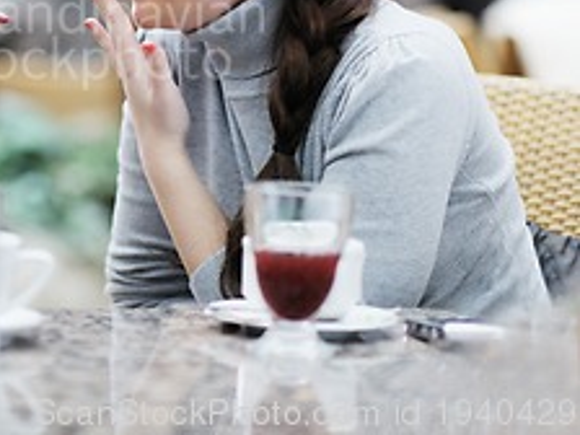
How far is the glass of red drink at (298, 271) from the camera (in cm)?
200.5
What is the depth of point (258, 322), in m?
2.099
